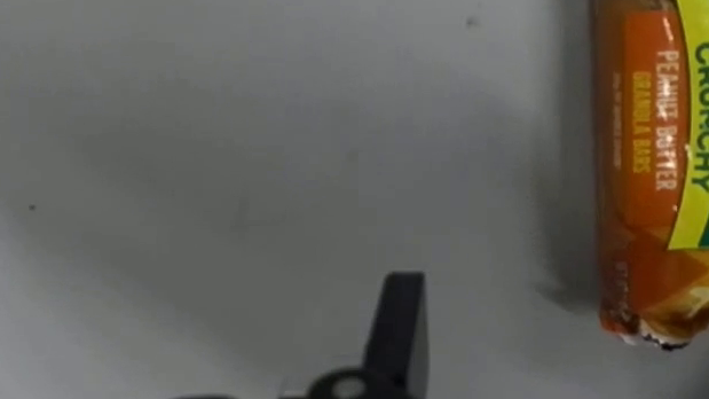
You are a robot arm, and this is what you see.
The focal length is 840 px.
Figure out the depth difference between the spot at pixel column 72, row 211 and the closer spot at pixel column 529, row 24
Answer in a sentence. It's 1.3in farther away.
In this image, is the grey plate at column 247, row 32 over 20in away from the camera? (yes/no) no
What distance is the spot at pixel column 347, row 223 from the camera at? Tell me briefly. Estimated at 9.3in.
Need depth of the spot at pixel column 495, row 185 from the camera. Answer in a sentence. It's about 9.0in away.
